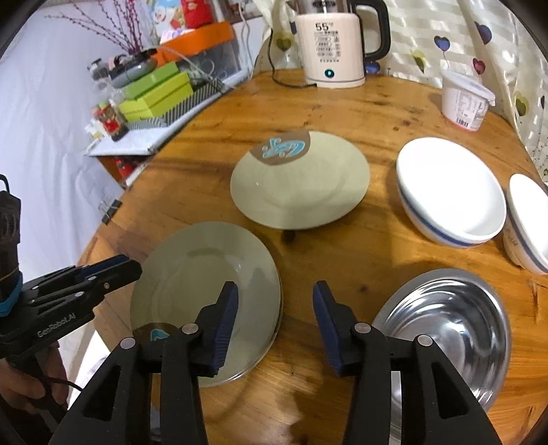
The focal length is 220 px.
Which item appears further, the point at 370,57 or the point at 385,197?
the point at 370,57

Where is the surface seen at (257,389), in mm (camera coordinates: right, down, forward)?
(-12, 127, 128)

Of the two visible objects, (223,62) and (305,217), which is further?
(223,62)

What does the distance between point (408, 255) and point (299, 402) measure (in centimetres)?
15.1

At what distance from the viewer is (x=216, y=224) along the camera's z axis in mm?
204

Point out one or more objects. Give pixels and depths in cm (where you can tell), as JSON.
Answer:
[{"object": "kettle", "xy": [330, 46]}, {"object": "green plate", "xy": [204, 270], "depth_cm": 19.3}, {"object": "white tub", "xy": [465, 98]}, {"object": "steel bowl", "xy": [446, 326], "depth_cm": 11.4}]

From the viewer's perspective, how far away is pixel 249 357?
130 millimetres

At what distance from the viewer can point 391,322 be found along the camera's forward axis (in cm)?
11.0

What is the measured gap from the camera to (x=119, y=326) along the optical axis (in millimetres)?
179

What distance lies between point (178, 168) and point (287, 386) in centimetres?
33.1

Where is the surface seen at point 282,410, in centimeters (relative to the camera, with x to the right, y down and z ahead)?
(0.6, 13.9, 11.4)

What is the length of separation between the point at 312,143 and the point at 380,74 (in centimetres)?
42.4

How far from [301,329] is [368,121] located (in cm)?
30.8

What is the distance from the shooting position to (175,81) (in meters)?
0.444

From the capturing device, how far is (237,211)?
234 mm

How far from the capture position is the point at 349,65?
34.0cm

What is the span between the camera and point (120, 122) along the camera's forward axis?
53.7cm
